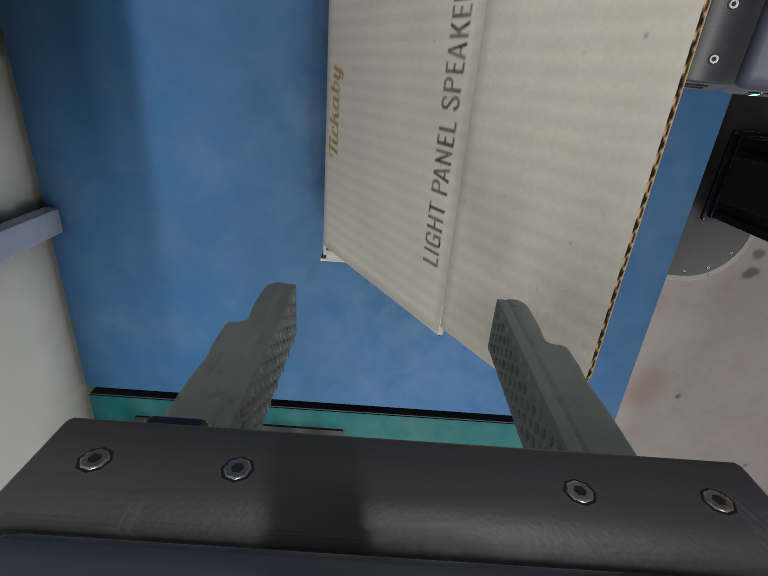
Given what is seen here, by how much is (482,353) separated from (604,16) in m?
0.131

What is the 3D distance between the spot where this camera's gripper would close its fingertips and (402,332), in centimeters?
32.3

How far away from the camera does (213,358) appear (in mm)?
115

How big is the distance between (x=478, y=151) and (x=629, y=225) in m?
0.071

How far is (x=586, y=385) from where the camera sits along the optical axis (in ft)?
0.380

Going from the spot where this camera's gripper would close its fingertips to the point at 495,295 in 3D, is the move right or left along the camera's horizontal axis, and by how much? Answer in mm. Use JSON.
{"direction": "right", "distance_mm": 43}

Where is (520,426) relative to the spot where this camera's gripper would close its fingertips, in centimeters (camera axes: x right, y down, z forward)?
(3.3, 2.7, -3.9)

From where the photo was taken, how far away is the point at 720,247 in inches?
39.93

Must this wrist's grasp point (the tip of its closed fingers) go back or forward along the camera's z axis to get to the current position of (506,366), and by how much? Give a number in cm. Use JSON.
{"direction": "back", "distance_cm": 2.4}

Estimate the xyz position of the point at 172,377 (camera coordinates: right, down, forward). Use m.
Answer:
(-0.234, 0.099, 0.512)

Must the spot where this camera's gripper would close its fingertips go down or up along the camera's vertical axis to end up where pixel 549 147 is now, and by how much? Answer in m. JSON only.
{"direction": "up", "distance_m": 0.058}

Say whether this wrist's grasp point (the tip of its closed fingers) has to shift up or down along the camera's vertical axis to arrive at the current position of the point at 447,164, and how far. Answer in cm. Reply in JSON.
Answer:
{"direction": "up", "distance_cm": 6.5}

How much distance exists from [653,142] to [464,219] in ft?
0.275

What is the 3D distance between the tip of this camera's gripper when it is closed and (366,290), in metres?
0.302

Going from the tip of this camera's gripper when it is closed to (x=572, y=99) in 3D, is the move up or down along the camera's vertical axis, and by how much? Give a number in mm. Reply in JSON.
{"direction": "up", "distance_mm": 70}

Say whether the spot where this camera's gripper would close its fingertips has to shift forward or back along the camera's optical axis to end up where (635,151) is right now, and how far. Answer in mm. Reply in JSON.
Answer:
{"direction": "back", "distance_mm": 30}

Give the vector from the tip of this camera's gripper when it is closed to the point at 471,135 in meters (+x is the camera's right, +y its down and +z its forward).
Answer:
(0.032, -0.073, 0.027)

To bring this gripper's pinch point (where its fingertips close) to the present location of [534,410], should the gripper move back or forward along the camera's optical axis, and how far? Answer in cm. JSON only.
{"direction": "back", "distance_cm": 4.9}

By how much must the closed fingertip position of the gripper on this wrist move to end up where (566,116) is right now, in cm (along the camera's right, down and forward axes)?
(5.6, -6.6, -1.2)

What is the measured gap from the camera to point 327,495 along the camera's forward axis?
0.212ft
